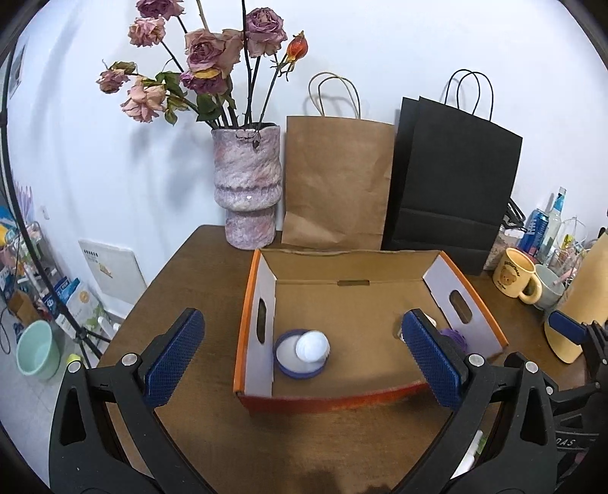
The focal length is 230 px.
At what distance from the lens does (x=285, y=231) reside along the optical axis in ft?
1.572

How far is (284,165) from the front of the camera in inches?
17.69

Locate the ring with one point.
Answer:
(454, 336)

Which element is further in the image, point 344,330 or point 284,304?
point 284,304

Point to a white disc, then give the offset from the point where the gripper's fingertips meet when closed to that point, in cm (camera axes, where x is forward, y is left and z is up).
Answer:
(302, 352), offset (12.3, -0.1, -9.6)

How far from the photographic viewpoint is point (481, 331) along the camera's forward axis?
239mm

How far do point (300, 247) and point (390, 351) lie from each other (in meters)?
0.271

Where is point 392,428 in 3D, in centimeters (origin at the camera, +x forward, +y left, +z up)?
(18.2, -10.0, -20.8)

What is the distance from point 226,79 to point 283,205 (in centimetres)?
29.8

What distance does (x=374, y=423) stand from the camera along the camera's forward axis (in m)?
0.191

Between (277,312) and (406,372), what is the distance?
0.652 feet

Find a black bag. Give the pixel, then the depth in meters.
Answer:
(452, 182), 0.341 meters

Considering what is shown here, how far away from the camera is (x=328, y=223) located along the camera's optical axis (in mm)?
451

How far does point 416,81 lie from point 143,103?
474mm

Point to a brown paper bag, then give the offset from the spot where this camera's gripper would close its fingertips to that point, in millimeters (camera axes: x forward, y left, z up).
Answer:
[338, 182], offset (283, -66, 140)

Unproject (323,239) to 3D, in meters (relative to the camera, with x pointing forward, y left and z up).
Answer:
(0.459, -0.042, 0.003)

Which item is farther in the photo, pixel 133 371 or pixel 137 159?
pixel 137 159

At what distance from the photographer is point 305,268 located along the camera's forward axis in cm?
37.1

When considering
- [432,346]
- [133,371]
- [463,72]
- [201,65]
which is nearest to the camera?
[133,371]

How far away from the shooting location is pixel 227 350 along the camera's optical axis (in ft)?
0.880

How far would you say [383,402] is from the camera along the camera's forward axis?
0.670ft
